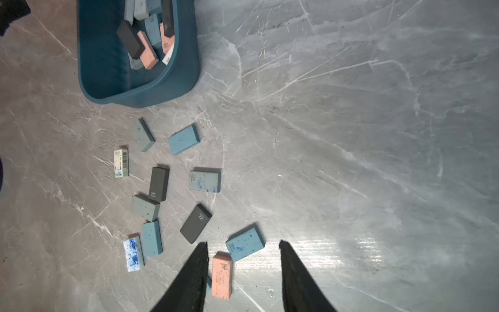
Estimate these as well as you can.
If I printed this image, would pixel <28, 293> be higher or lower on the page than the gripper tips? lower
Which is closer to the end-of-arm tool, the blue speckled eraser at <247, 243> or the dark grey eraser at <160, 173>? the blue speckled eraser
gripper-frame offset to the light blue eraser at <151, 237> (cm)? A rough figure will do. left: 14 centimeters, then down: 13 centimeters, then forward: 11 centimeters
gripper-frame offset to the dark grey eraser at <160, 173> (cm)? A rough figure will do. left: 13 centimeters, then down: 5 centimeters, then forward: 15 centimeters
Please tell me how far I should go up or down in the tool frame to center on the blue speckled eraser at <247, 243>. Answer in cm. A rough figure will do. down: 10 centimeters
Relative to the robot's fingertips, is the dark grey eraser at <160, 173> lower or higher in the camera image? higher
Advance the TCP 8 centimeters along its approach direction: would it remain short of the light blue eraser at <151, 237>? yep
